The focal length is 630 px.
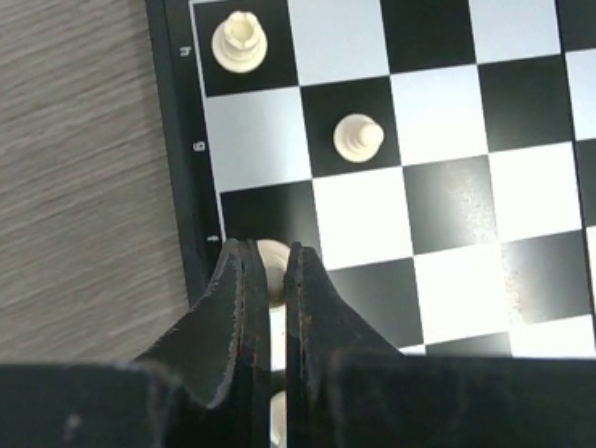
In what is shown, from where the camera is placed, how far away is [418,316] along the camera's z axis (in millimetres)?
224

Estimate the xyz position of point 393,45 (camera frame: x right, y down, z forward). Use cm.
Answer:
(3.3, -6.1, 21.4)

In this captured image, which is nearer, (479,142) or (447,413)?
(447,413)

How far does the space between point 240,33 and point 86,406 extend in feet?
0.541

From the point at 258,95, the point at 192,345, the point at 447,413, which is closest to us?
the point at 447,413

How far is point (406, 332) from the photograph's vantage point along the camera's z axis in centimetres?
22.5

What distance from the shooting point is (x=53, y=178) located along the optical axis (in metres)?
0.220

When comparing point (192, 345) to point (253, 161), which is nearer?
point (192, 345)

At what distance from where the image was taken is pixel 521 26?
0.219 metres

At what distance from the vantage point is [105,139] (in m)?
0.221

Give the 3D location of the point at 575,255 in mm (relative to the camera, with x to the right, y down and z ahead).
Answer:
(100, 11, 229)

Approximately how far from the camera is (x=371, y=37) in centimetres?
21.3

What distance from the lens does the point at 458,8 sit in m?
0.215

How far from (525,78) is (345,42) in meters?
0.066

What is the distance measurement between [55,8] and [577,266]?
0.677 feet

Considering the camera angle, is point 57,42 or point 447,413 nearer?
point 447,413

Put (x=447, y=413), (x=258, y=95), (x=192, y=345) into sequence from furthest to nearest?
(x=258, y=95) → (x=192, y=345) → (x=447, y=413)

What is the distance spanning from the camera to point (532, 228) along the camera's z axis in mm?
226

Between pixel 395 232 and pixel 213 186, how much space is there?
64 mm

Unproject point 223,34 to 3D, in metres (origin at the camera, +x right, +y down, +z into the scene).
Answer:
(-0.024, -0.060, 0.198)

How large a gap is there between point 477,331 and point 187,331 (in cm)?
15.8

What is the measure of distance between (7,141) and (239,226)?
0.285ft

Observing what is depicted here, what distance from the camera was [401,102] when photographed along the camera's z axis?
21.6 centimetres
